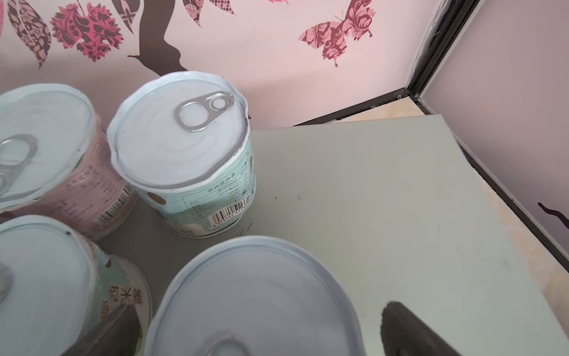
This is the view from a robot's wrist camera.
Query: What's the z-distance of the spot at 519,17 from the camera?
a. 21.3 in b. 31.4 in
Result: a
Query: Distance of the spot at 337,174 relative to the spot at 525,9?
a. 37.3 in b. 23.8 in
Result: b
Query: From the camera's point of view, is the spot at 337,174 or the spot at 235,318 farther away?
a. the spot at 235,318 b. the spot at 337,174
Result: b
Query: Give me the direct distance from the spot at 235,318 to the spot at 495,74.
a. 54.6 in b. 29.3 in
Result: b
Query: Is the spot at 495,74 at less than 20 in from the camera?
a. No b. Yes
Result: a
